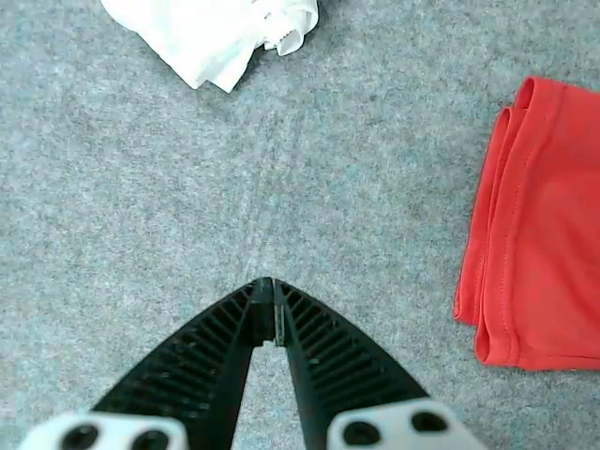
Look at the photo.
Comparing pixel <330, 417> and pixel <91, 397>, the more distant object is pixel <91, 397>.
Out of pixel <272, 317> and the white shirt at <216, 28>, closest to the camera is pixel <272, 317>.
The range from the camera to pixel <37, 209> is 26.4 cm.
When pixel <119, 399> and pixel <217, 89> are compared by camera distance, the farther is pixel <217, 89>.
